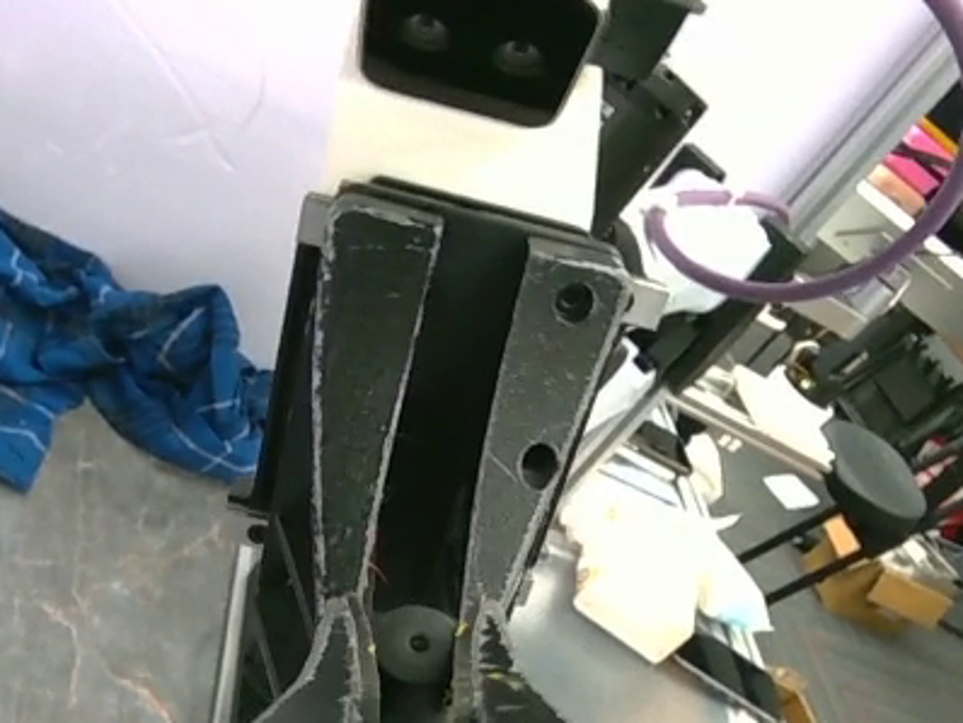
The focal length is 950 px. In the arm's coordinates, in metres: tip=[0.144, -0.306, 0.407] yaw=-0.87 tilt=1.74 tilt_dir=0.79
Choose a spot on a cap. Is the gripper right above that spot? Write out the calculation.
Cap: at (419, 641)
Spot straight below the gripper: below the picture
Offset right in the picture ≈ -0.002 m
Offset up in the picture ≈ -0.009 m (as if seen from straight overhead; perspective puts the point's pixel above the landing spot)
Picture right, in the arm's axes = (cos(yaw), sin(yaw)) = (cos(-0.87), sin(-0.87)) = (0.645, -0.764)
Picture up, in the arm's axes = (-sin(yaw), cos(yaw)) = (0.764, 0.645)
Move = offset right × picture right + offset up × picture up = -0.002 × (0.645, -0.764) + (-0.009) × (0.764, 0.645) = (-0.008, -0.004) m
Goal = tip + move = (0.144, -0.306) + (-0.008, -0.004) = (0.136, -0.310) m
Length of the move = √((-0.008)² + (-0.004)²) = 0.009 m
Lined up (within 0.02 m)? 0.009 < 0.02, so yes
